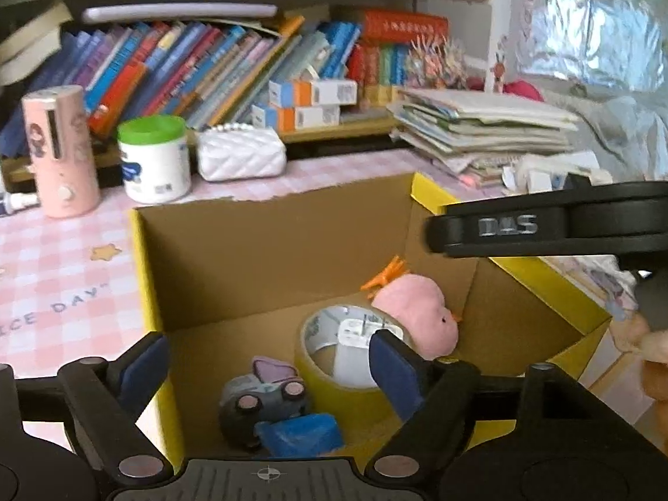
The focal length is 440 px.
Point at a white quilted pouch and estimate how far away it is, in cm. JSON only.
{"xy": [240, 152], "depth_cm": 60.8}
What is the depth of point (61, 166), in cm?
50.3
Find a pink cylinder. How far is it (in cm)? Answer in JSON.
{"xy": [58, 152], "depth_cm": 48.9}
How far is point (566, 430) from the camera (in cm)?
6.0
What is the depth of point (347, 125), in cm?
76.3
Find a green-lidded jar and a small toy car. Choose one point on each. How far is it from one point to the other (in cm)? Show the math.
Green-lidded jar: pixel (155, 160), depth ≈ 53.7 cm
Small toy car: pixel (258, 403), depth ≈ 24.9 cm
Difference in the image plane ≈ 24.0 cm
Depth difference = 53.7 - 24.9 = 28.8 cm
Total distance = √(difference in the image plane² + depth difference²) = √(24.0² + 28.8²) = 37.5 cm
